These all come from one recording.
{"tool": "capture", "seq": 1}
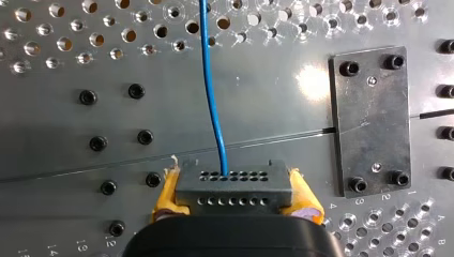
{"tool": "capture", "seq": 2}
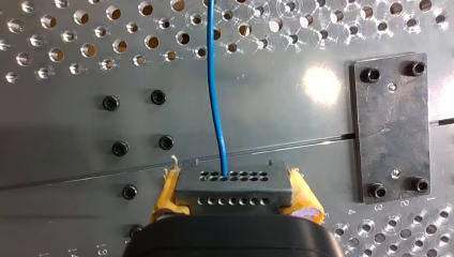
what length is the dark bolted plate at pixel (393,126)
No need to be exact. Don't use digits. One hundred millimetres.
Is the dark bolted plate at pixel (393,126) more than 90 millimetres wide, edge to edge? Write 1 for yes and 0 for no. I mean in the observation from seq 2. 0
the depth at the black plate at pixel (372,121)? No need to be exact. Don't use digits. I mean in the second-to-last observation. Two hundred twenty-one millimetres.
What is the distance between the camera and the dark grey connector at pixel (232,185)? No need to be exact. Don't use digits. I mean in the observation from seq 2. One hundred thirteen millimetres.
